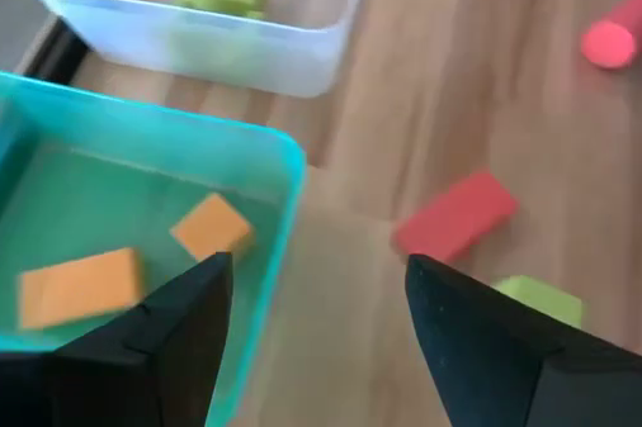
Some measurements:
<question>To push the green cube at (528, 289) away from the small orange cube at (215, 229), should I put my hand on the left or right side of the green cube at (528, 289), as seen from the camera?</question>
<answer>left</answer>
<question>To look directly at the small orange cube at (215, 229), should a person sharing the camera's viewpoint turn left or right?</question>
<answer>left</answer>
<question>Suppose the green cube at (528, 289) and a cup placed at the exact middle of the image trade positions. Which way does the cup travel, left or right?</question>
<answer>right</answer>
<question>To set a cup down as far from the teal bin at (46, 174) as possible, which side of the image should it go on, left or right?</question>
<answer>right</answer>
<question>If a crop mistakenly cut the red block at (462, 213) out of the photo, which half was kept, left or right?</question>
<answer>left</answer>
